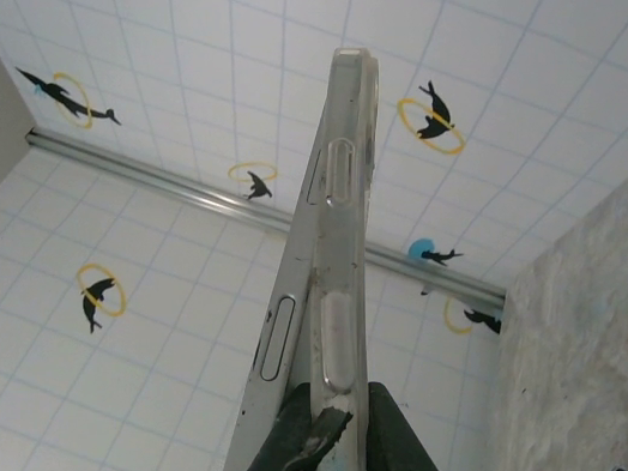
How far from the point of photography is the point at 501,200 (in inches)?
26.25

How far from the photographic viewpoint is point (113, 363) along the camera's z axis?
754 mm

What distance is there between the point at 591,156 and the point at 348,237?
56.1cm

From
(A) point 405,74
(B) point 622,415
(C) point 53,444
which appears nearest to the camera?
(B) point 622,415

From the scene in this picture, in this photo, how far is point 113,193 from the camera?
898 millimetres

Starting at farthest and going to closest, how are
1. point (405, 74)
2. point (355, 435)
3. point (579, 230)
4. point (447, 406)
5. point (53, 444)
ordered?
point (447, 406) > point (53, 444) > point (579, 230) > point (405, 74) > point (355, 435)

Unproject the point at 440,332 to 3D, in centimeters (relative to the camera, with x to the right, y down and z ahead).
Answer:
(22.8, 17.5, 83.5)

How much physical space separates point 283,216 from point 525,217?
1.385ft

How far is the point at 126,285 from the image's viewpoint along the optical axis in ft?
2.680

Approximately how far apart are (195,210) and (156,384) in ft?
1.061

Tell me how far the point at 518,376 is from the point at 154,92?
2.235 ft

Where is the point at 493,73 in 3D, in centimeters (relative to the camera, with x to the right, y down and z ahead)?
(19.7, -17.8, 50.8)

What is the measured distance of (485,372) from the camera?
2.641 ft

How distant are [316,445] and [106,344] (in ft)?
2.571

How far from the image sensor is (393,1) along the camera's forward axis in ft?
1.577

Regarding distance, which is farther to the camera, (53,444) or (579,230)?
(53,444)

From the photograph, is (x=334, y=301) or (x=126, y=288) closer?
(x=334, y=301)

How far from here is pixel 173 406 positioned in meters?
0.731

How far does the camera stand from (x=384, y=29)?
510 millimetres

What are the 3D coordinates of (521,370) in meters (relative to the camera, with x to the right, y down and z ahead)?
(0.289, 0.188, 0.637)

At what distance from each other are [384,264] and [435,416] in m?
0.275

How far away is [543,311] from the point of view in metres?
0.637
